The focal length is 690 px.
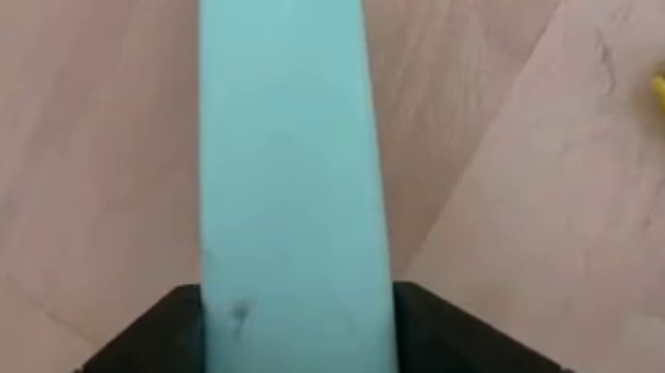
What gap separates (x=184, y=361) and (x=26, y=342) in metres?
0.126

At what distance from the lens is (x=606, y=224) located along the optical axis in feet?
0.544

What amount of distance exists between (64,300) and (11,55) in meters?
0.071

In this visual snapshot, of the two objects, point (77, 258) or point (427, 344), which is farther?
point (77, 258)

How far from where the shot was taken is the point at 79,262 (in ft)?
0.591

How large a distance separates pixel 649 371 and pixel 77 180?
0.147 meters

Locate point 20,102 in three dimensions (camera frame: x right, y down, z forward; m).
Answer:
(-0.088, -0.024, 0.182)

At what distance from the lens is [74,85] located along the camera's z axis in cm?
18.0

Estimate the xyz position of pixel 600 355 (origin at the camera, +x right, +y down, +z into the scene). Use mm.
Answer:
(60, 39, 166)

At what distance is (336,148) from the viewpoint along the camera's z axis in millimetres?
108

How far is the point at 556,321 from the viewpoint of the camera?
167 millimetres

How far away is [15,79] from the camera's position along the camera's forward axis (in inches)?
7.16

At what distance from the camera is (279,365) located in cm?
9.5

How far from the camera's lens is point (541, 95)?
0.549ft

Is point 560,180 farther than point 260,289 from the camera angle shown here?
Yes

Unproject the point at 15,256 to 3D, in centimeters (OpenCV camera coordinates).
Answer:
(-8.9, 2.0, 18.2)

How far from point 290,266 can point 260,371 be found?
16 millimetres

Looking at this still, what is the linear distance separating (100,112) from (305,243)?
0.101 m

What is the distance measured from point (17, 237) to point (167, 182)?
48 mm

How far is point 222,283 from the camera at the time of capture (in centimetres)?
9.9
